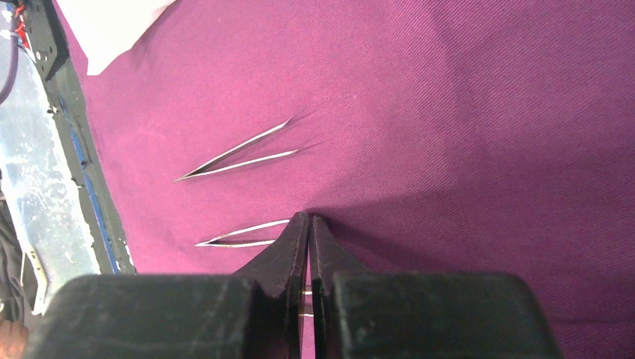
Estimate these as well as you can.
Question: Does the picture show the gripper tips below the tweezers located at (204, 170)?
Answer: yes

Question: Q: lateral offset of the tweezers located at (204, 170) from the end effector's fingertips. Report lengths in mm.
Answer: 64 millimetres to the left

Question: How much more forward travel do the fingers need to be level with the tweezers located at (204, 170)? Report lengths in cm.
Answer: 5.1 centimetres

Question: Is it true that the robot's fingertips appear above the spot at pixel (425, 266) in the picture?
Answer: yes

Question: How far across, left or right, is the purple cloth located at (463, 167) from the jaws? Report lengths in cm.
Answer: 5.2 centimetres to the right

